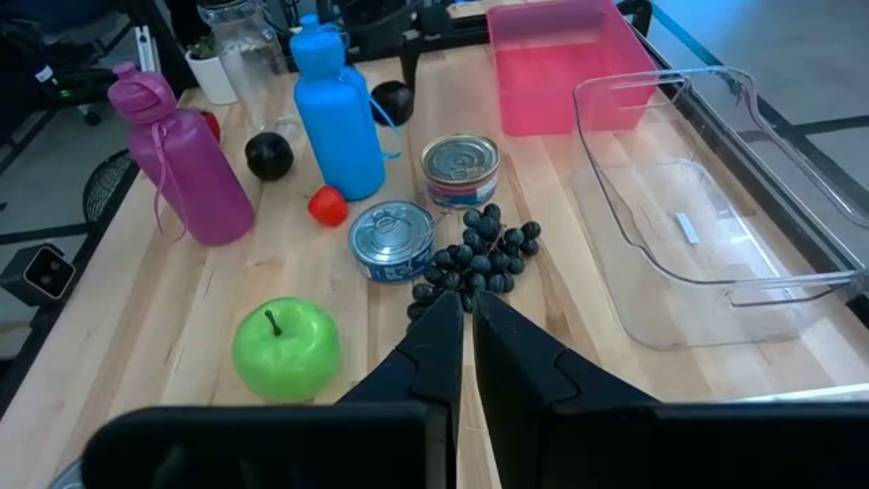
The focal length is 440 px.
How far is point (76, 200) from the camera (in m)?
2.052
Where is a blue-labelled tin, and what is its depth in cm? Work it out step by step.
Position in the image: (390, 231)
Edge pixels: (349, 241), (432, 241)
Apparent size = 432 − 349 = 83 px
Physical size ≈ 8.0 cm
Distance from the camera = focal length × physical size / apparent size = 440 × 8.0 / 83 = 42.4 cm
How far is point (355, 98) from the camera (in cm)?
42.4
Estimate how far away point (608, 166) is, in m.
0.508
